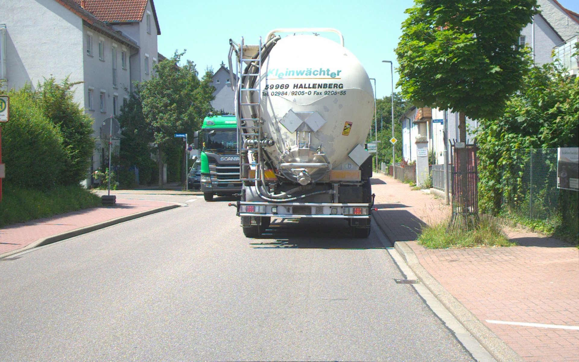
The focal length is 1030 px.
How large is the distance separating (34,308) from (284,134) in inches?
290

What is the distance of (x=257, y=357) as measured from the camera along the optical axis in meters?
8.21

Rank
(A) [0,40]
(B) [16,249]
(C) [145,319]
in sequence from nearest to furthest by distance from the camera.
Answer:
(C) [145,319] → (B) [16,249] → (A) [0,40]

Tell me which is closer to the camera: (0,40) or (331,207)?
(331,207)

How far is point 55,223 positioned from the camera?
24603 mm

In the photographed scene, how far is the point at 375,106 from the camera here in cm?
1793

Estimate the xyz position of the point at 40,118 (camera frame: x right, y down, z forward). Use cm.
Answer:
(-684, -162, 2858)

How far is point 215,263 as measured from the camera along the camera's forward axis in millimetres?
15532

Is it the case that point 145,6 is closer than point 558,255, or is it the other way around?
point 558,255

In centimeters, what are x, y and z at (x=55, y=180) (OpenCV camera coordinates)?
(-680, 8, 3020)

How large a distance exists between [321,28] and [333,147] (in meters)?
2.19

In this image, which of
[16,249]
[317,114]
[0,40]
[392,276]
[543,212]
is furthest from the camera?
[0,40]

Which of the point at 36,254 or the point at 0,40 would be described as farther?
the point at 0,40

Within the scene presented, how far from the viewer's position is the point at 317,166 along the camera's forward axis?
17.2 metres

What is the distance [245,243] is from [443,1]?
19.0 ft

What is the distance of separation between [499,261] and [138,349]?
25.9 feet

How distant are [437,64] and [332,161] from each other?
8.20 ft

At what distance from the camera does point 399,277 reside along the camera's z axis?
14094 millimetres

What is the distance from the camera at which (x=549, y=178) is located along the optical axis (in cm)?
2156

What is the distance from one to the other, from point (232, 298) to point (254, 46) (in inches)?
287

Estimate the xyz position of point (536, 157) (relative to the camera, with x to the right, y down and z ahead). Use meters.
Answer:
(4.94, -0.40, 20.54)

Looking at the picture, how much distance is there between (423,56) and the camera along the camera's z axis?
1656 cm

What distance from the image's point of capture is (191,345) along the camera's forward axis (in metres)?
8.67
